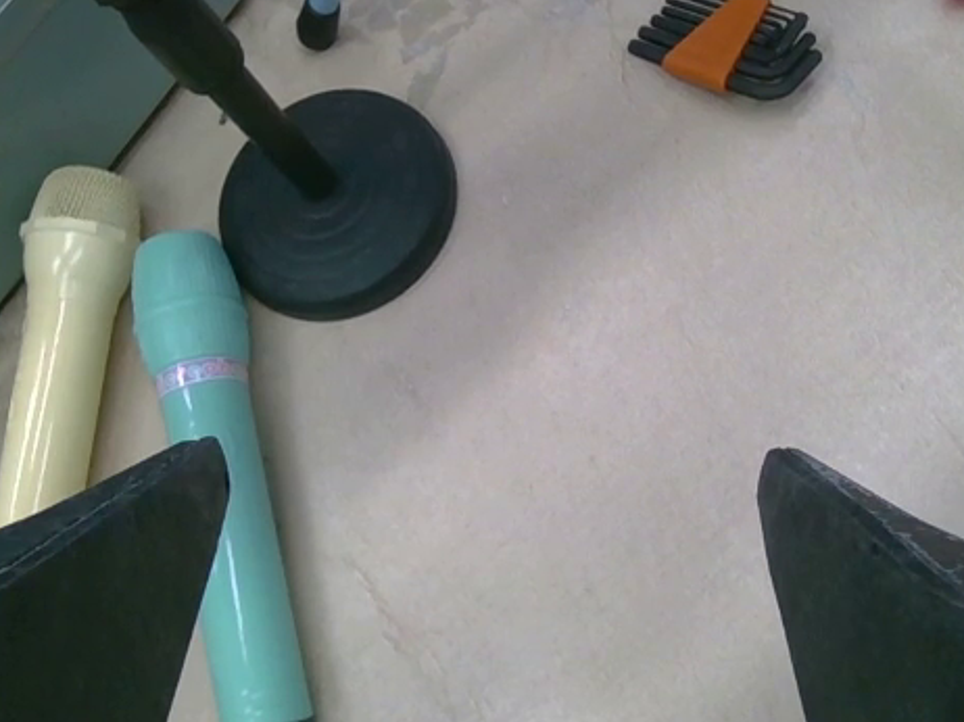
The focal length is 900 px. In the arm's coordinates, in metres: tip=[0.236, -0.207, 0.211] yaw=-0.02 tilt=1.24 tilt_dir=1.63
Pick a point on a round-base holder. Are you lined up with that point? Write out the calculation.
Round-base holder: at (330, 255)
Spot straight below the gripper: (639, 584)
Gap right in the image ≈ -0.123 m
Gap up in the image ≈ 0.135 m
Image right, in the arm's axes = (cos(yaw), sin(yaw)) = (cos(-0.02), sin(-0.02)) = (1.000, -0.020)
Image up, in the arm's axes = (-sin(yaw), cos(yaw)) = (0.020, 1.000)
Move = gap right × image right + gap up × image up = -0.123 × (1.000, -0.020) + 0.135 × (0.020, 1.000) = (-0.120, 0.137) m
Goal = tip + move = (0.236, -0.207) + (-0.120, 0.137) = (0.116, -0.070) m
Length of the move = √((-0.120)² + 0.137²) = 0.182 m
Lined up (within 0.02 m)? 0.182 ≥ 0.02, so no
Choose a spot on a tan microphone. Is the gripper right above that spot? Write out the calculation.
Tan microphone: at (78, 234)
Spot straight below the gripper: (639, 584)
Gap right in the image ≈ -0.227 m
Gap up in the image ≈ 0.142 m
Image right, in the arm's axes = (cos(yaw), sin(yaw)) = (cos(-0.02), sin(-0.02)) = (1.000, -0.020)
Image up, in the arm's axes = (-sin(yaw), cos(yaw)) = (0.020, 1.000)
Move = gap right × image right + gap up × image up = -0.227 × (1.000, -0.020) + 0.142 × (0.020, 1.000) = (-0.224, 0.147) m
Goal = tip + move = (0.236, -0.207) + (-0.224, 0.147) = (0.012, -0.060) m
Length of the move = √((-0.224)² + 0.147²) = 0.268 m
Lined up (within 0.02 m)? 0.268 ≥ 0.02, so no
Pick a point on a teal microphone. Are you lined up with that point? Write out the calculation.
Teal microphone: at (188, 307)
Spot straight below the gripper: (639, 584)
Gap right in the image ≈ -0.172 m
Gap up in the image ≈ 0.107 m
Image right, in the arm's axes = (cos(yaw), sin(yaw)) = (cos(-0.02), sin(-0.02)) = (1.000, -0.020)
Image up, in the arm's axes = (-sin(yaw), cos(yaw)) = (0.020, 1.000)
Move = gap right × image right + gap up × image up = -0.172 × (1.000, -0.020) + 0.107 × (0.020, 1.000) = (-0.170, 0.110) m
Goal = tip + move = (0.236, -0.207) + (-0.170, 0.110) = (0.066, -0.097) m
Length of the move = √((-0.170)² + 0.110²) = 0.202 m
Lined up (within 0.02 m)? 0.202 ≥ 0.02, so no
